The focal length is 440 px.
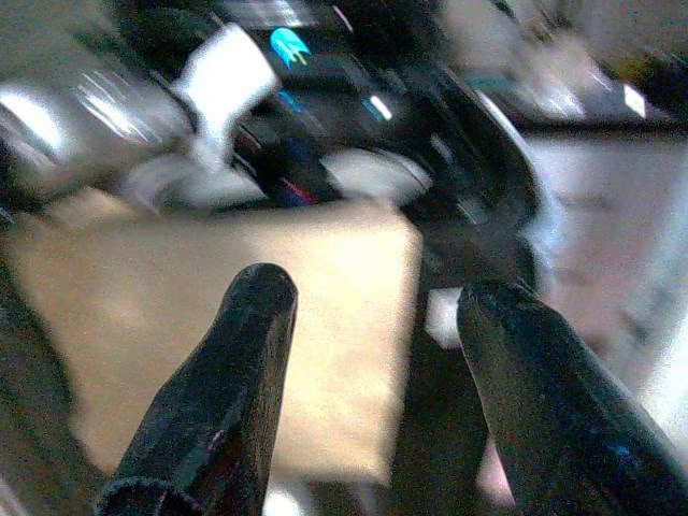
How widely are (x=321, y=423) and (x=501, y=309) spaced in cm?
39.1

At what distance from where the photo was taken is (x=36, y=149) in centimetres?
30.0

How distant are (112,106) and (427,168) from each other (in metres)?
0.386

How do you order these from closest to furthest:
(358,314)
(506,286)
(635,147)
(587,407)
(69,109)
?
1. (587,407)
2. (506,286)
3. (69,109)
4. (358,314)
5. (635,147)

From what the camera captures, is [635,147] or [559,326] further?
[635,147]

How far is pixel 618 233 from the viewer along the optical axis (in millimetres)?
940

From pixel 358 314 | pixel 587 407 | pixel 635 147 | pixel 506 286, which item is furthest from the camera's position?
pixel 635 147

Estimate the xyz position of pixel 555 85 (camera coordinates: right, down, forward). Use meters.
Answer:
(0.483, -0.367, 0.956)

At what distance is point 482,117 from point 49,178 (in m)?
0.420

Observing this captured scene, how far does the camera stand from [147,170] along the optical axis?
0.365 metres

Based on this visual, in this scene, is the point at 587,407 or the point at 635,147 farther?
the point at 635,147

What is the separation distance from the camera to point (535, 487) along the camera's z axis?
0.067m

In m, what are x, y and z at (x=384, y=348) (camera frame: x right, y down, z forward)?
(0.042, 0.089, 0.393)

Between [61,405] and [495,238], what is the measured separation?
457mm

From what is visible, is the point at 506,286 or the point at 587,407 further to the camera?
the point at 506,286

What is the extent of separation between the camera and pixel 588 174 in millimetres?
897

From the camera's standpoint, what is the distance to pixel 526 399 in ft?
0.227

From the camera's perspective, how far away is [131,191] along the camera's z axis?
0.367 meters

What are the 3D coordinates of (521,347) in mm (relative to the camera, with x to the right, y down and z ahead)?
(31, 16, 72)

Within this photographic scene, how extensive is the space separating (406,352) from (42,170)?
0.323 m

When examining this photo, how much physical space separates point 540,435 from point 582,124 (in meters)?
0.975

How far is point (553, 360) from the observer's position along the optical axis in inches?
2.66

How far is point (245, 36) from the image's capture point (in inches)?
13.43
